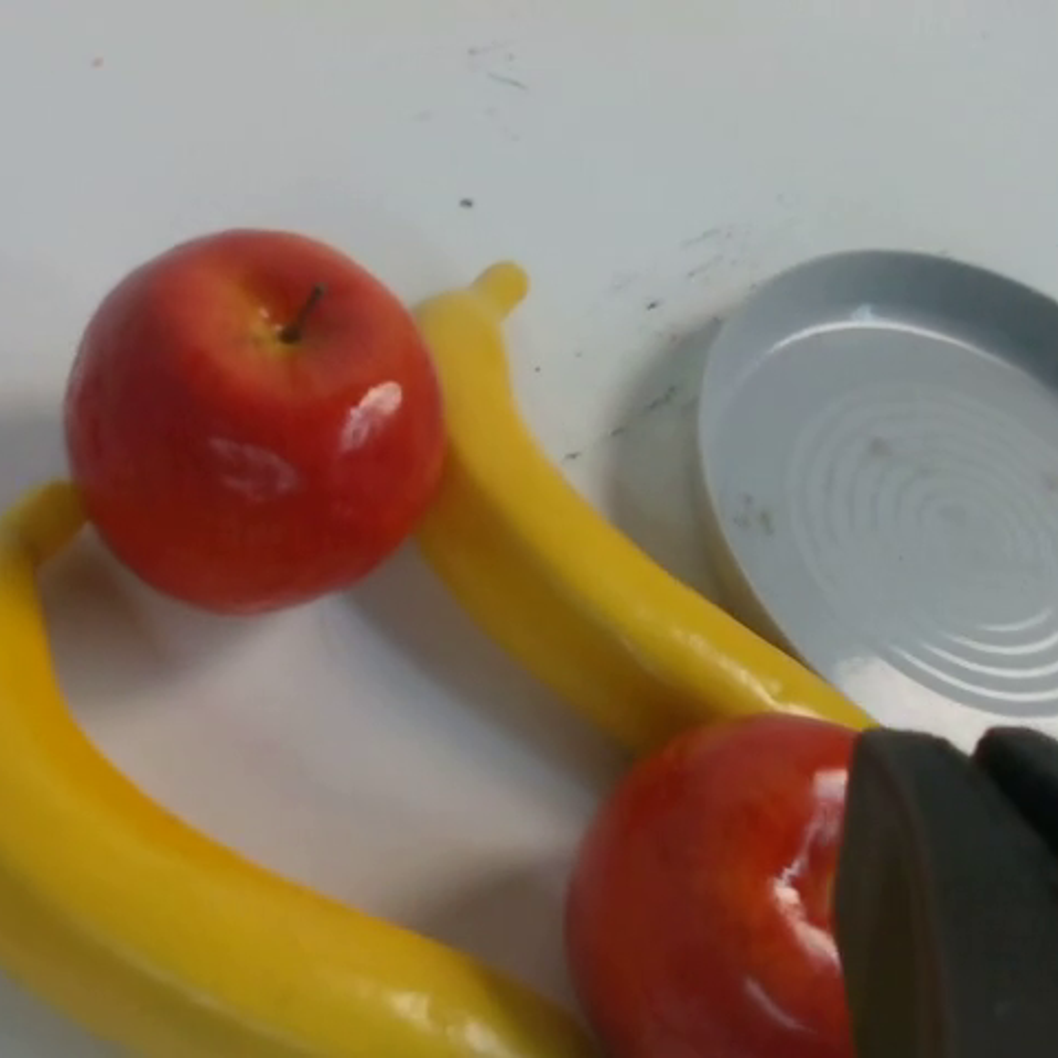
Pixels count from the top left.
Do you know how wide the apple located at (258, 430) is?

7.8 cm

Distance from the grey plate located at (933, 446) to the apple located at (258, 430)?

22.5 cm

